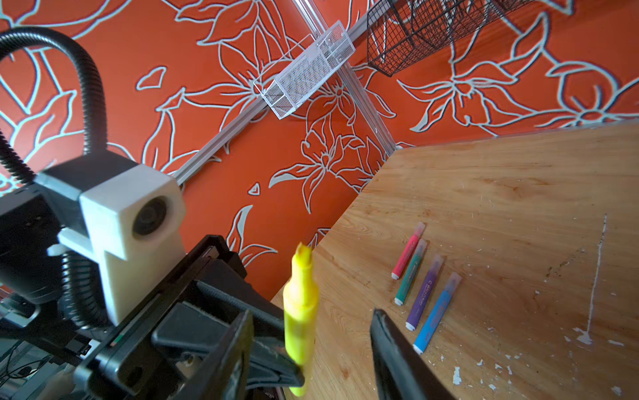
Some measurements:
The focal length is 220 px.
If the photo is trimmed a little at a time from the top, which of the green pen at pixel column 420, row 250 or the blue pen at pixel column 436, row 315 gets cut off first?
the green pen

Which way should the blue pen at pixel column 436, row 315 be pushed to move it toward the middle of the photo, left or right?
left

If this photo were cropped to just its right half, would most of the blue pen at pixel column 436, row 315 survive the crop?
yes

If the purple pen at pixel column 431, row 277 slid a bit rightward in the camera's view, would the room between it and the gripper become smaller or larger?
larger

